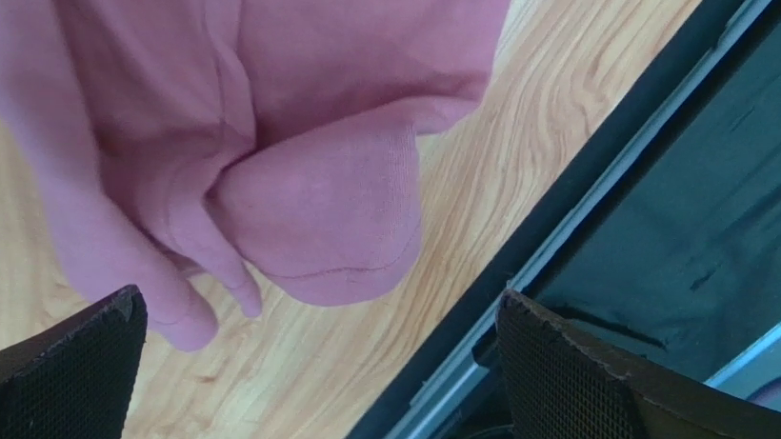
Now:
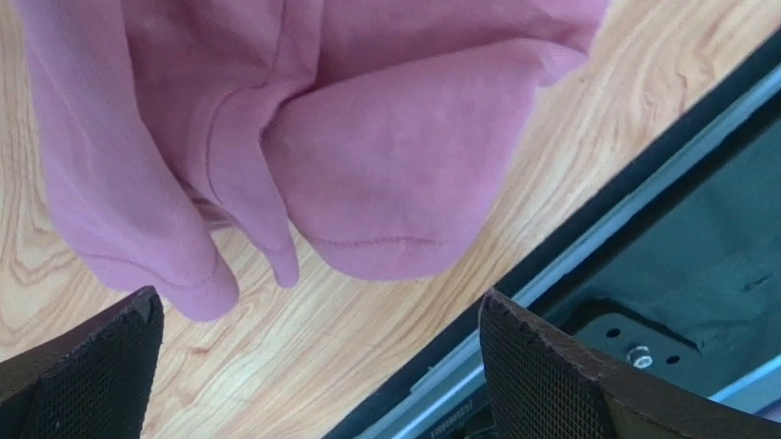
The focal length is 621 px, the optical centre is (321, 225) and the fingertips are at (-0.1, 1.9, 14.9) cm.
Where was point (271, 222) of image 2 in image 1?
[226, 264]
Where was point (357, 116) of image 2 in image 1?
[281, 173]
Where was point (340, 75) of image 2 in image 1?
[275, 139]
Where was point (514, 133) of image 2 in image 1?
[407, 176]
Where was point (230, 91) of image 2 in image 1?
[182, 163]
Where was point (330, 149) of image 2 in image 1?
[266, 201]
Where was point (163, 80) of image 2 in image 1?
[132, 159]
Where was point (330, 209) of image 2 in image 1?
[277, 250]
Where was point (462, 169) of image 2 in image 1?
[374, 209]
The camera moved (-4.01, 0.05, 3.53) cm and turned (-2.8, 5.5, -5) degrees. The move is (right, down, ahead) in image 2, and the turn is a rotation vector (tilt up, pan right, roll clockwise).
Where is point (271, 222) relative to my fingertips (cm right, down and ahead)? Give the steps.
Match in image 1: (226, 264)
Lens distortion: small
With the camera's turn undone = (226, 264) rotated by (2.8, -5.5, 5) degrees = (162, 223)
Disparity in x = 162 - 271 = -109 px
Pixels from centre = 162 - 321 = -159 px
Depth = (focal length · move right - pixels from centre · move ahead) / disparity = (621 · (-4.01) - (-159) · 3.53) / (-109) = (-2490.21 - (-561.27)) / (-109) = -1928.94 / (-109) = 17.7 cm
Right of the camera = (x - centre x) · depth / focal length = (271 - 321) · 17.7 / 621 = -1.4 cm
Down from the camera = (y - centre y) · depth / focal length = (222 - 225) · 17.7 / 621 = -0.1 cm
Offset = (right, down, depth) - fingertips = (-1.4, -0.1, 17.7) - (-0.1, 1.9, 14.9) = (-1.3, -2.0, 2.8) cm
If I closed now, would that point be between the fingertips? no
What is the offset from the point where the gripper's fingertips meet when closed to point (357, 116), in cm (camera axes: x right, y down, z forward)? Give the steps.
Match in image 1: (281, 173)
Lens distortion: small
With the camera's turn undone = (281, 173) rotated by (2.8, -5.5, 5) degrees = (226, 136)
Disparity in x = 226 - 357 = -131 px
Pixels from centre = 226 - 321 = -95 px
Depth = (focal length · move right - pixels from centre · move ahead) / disparity = (621 · (-4.01) - (-95) · 3.53) / (-131) = (-2490.21 - (-335.35)) / (-131) = -2154.86 / (-131) = 16.4 cm
Right of the camera = (x - centre x) · depth / focal length = (357 - 321) · 16.4 / 621 = 1.0 cm
Down from the camera = (y - centre y) · depth / focal length = (116 - 225) · 16.4 / 621 = -2.9 cm
Offset = (right, down, depth) - fingertips = (1.0, -2.9, 16.4) - (-0.1, 1.9, 14.9) = (1.1, -4.8, 1.5) cm
If I closed now, would that point be between the fingertips? no
